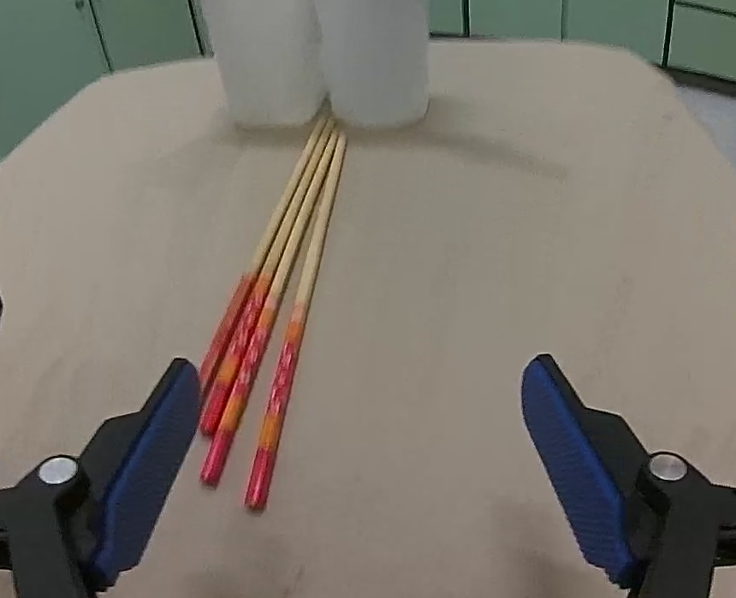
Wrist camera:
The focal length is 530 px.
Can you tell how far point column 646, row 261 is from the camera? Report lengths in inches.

The camera is 8.7 in from point column 646, row 261.

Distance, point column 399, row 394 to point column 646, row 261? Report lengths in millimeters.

My estimate is 131 mm.

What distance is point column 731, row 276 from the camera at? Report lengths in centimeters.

Roughly 20.4 cm.

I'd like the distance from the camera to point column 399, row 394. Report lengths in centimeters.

Roughly 18.9 cm.

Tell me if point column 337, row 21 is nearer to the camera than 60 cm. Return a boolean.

True

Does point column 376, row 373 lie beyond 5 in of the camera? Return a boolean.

True

